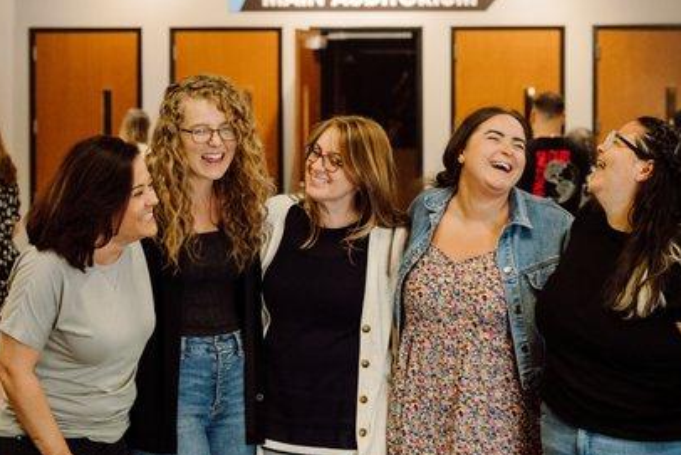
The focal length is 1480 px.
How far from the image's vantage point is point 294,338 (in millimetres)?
3800

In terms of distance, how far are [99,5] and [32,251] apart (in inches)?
399

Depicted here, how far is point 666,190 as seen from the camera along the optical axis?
11.0 feet

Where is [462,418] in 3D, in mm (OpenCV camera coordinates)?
(299, 470, 3651)

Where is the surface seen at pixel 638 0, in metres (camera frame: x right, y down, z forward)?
(2.61, -1.99, 12.93)

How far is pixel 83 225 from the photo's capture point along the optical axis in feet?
11.0

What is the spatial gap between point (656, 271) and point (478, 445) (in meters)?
0.70

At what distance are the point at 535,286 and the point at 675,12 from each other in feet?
32.2

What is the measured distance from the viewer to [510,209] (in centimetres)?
377

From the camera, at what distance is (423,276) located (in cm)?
369

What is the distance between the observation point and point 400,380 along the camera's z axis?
3746mm

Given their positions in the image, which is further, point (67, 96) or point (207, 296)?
point (67, 96)

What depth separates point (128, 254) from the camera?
3532 mm

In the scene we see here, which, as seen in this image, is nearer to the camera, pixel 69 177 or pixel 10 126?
pixel 69 177

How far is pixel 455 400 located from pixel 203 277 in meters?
0.70

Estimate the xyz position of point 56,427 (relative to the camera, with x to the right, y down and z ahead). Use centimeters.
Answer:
(-64, 45, 335)

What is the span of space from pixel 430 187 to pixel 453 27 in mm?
9217

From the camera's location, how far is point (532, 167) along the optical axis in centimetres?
814

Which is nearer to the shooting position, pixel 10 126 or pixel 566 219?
pixel 566 219

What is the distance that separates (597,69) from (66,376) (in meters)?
10.2

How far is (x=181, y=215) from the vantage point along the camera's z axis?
3.79 metres
